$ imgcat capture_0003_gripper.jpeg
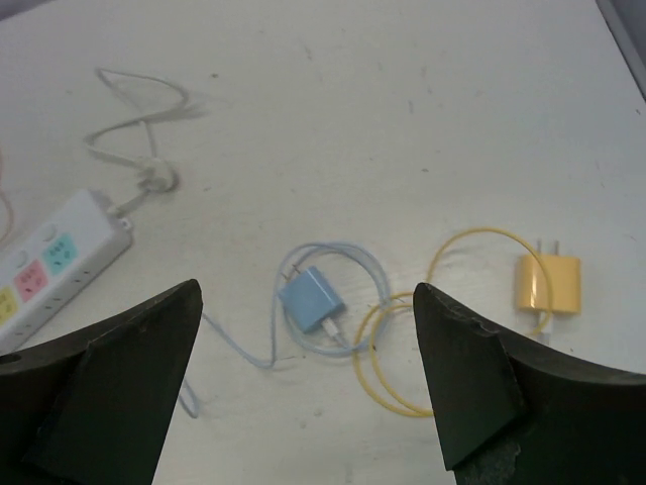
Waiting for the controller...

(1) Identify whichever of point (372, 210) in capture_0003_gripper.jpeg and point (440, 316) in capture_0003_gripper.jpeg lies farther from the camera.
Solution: point (372, 210) in capture_0003_gripper.jpeg
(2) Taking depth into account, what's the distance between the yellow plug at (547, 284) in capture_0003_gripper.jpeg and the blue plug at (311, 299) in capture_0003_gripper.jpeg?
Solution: around 184 mm
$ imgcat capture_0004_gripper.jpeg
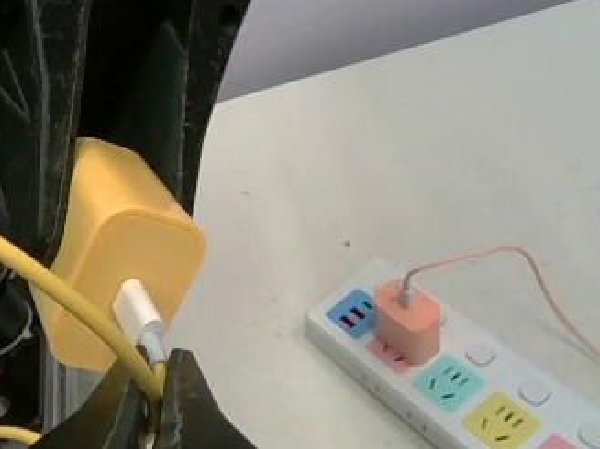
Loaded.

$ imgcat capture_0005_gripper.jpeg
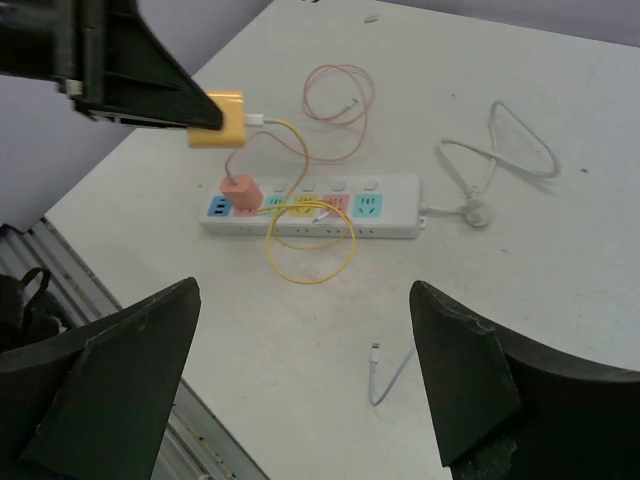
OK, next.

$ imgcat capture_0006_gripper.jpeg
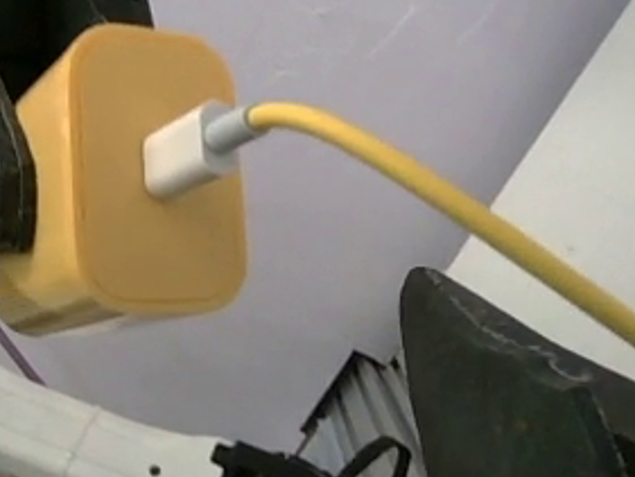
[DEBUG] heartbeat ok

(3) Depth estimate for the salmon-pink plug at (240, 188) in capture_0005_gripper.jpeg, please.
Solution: around 497 mm
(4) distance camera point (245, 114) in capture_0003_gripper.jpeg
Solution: around 428 mm
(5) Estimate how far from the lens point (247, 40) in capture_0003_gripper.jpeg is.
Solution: around 453 mm
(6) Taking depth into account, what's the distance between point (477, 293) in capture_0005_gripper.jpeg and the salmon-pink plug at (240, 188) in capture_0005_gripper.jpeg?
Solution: around 307 mm
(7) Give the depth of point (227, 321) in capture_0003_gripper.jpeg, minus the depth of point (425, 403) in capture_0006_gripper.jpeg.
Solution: 234 mm
